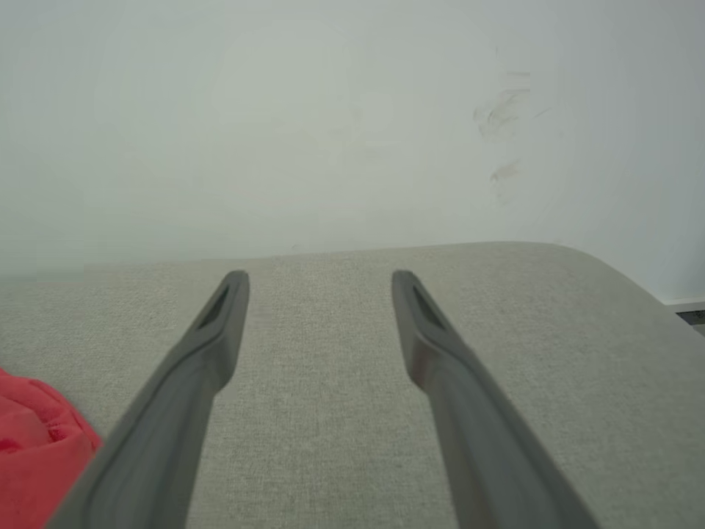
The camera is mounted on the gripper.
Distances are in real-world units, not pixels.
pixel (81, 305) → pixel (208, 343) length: 35.4 cm
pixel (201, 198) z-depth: 56.7 cm
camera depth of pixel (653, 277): 75.2 cm
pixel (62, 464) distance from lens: 16.1 cm
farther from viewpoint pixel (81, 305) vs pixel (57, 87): Pixel (57, 87)
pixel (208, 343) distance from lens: 7.7 cm
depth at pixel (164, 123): 50.0 cm
